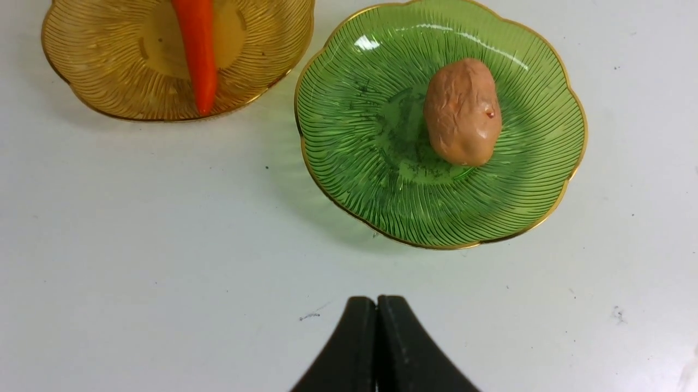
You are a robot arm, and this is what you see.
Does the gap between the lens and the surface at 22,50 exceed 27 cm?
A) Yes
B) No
A)
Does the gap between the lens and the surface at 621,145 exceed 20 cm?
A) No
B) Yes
B)
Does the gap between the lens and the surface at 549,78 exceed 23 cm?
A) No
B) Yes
B)
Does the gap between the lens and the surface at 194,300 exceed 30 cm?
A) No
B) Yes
B)
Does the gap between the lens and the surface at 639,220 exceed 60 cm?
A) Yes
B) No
B)
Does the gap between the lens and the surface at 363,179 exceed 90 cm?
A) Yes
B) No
B)
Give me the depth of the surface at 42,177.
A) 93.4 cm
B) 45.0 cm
B)
